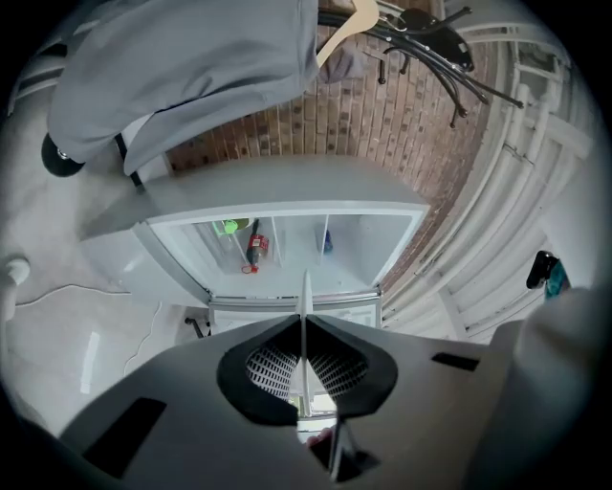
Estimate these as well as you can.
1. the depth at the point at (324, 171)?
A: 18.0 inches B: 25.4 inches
A
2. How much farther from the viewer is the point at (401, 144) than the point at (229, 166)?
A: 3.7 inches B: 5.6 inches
A
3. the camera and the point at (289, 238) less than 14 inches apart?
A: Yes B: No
B
